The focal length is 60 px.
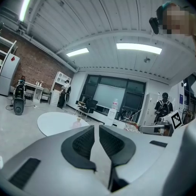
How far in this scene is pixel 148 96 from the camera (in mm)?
1792

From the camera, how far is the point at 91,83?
362.9 centimetres

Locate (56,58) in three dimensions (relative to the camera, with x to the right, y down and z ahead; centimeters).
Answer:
(-228.6, -218.3, 237.0)

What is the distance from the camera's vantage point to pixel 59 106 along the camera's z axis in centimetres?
275.3

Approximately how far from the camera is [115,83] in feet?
10.133

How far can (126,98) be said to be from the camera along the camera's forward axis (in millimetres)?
2731

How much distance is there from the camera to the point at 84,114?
122.79 inches

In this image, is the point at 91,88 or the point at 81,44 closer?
the point at 81,44

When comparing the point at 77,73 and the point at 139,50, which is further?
the point at 77,73

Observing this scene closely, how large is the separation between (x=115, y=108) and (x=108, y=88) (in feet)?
4.095

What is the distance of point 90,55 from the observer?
228.5 cm

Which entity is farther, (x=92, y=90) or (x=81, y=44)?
(x=92, y=90)

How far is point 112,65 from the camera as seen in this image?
8.545 ft

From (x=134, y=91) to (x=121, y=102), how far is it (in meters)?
0.852

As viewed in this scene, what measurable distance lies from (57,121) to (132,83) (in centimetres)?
332.2

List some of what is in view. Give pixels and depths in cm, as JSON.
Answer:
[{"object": "container", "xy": [77, 123], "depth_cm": 44.1}]

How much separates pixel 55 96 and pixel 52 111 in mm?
1052

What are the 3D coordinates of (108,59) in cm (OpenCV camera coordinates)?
(50.0, -172.3, 227.5)
